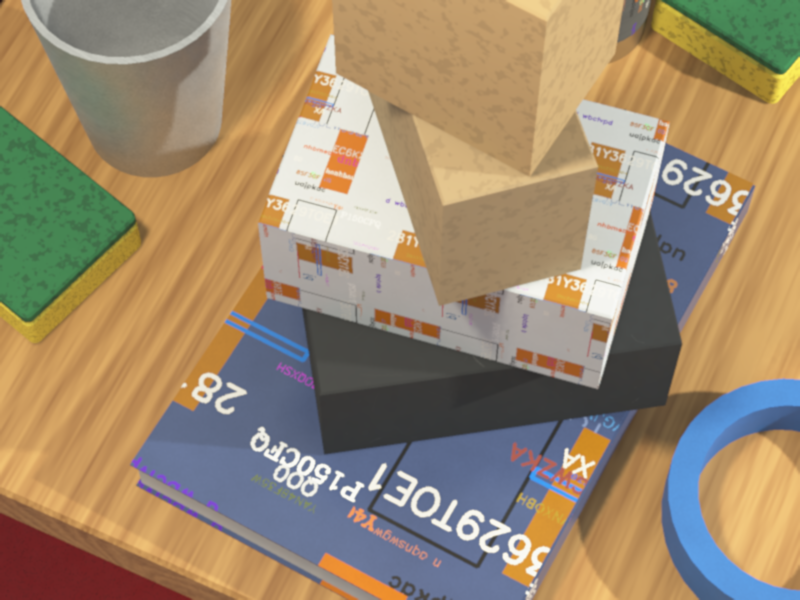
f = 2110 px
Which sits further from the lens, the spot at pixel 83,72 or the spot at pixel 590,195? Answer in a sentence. It's the spot at pixel 83,72.
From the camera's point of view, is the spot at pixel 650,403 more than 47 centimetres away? yes
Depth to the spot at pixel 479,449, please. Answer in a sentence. I'd estimate 82 centimetres.
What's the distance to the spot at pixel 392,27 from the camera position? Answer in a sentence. That's 63 centimetres.
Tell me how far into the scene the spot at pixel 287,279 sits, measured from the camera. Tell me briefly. Depth: 76 centimetres.
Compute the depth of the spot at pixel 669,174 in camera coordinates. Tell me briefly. Approximately 87 centimetres.
